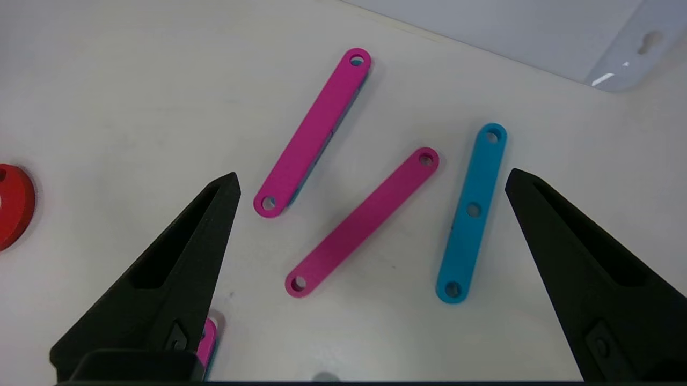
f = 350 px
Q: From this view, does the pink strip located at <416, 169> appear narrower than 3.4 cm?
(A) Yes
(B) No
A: (A) Yes
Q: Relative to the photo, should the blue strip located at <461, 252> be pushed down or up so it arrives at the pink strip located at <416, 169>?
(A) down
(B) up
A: (B) up
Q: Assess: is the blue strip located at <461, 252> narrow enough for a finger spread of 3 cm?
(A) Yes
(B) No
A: (A) Yes
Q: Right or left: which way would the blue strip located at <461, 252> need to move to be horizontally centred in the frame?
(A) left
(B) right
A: (A) left
